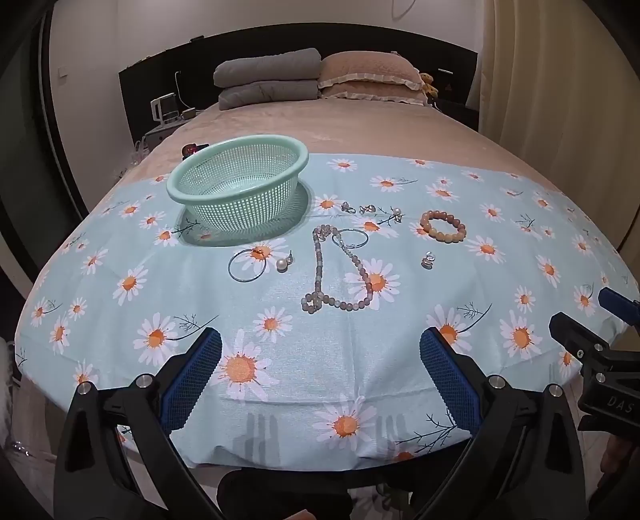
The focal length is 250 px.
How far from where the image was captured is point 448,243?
0.997 ft

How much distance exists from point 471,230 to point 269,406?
1.171 feet

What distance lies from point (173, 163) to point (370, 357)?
680 mm

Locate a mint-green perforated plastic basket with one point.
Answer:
(240,183)

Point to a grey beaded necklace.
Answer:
(339, 272)

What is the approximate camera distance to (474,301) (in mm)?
240

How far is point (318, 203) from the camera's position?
0.363 metres

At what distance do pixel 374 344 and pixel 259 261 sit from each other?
0.155 m

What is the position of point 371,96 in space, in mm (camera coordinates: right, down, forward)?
(319, -1013, 1260)

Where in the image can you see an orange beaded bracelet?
(443, 225)

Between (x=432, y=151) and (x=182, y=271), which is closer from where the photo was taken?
(x=182, y=271)

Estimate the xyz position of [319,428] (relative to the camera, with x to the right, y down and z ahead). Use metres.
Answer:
(0.000, 0.138, 0.170)

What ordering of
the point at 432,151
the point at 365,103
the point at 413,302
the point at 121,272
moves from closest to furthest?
the point at 413,302, the point at 121,272, the point at 432,151, the point at 365,103

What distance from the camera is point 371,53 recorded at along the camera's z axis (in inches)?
45.86

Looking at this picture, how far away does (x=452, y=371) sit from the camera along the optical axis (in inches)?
3.03

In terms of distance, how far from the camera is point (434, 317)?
0.228 m

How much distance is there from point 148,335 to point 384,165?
49.7 centimetres

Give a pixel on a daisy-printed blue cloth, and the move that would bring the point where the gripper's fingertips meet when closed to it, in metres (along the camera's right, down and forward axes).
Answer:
(320,400), offset (0.001, 0.083, 0.053)

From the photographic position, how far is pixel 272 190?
11.12 inches

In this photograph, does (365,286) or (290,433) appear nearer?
(290,433)

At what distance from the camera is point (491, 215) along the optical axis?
358mm
